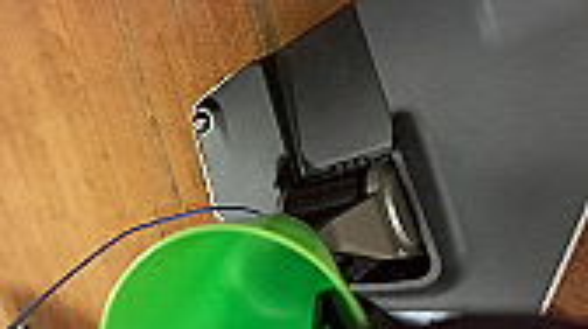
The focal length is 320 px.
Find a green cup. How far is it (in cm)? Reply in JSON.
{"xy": [229, 285], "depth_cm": 17.3}
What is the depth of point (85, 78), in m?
1.400
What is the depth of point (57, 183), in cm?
182.4
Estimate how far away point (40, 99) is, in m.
1.703
